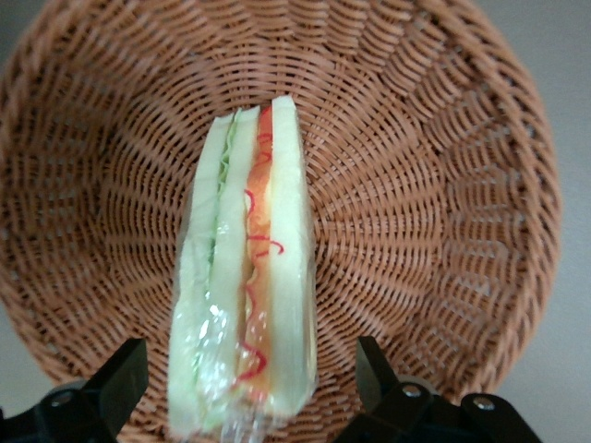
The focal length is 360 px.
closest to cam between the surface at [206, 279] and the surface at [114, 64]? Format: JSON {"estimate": "surface at [206, 279]"}
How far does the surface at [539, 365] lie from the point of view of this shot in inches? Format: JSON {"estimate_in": 9.6}
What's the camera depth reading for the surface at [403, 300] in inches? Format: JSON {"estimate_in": 8.9}
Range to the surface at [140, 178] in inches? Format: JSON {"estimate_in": 8.5}
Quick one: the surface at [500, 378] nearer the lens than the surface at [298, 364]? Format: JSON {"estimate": false}
